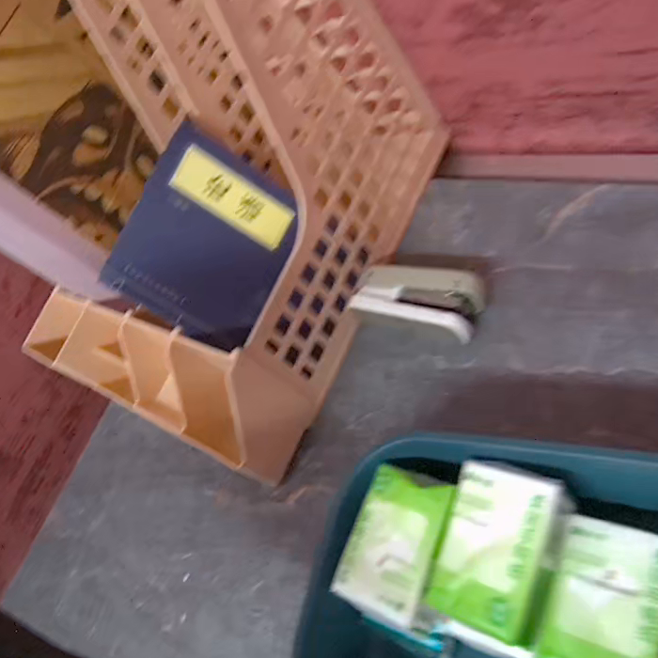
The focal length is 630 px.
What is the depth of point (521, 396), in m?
0.406
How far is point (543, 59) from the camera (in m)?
0.428
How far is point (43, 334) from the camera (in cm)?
63.4
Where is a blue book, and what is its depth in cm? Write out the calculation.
Position in the image: (200, 253)
Opposite edges: (166, 319), (247, 163)
Span in the image = sqrt((247 - 166)^2 + (319 - 163)^2) = 176 px
True span: about 12.7 cm
Depth = focal length * true span / span in the image = 630 * 12.7 / 176 = 45.5 cm
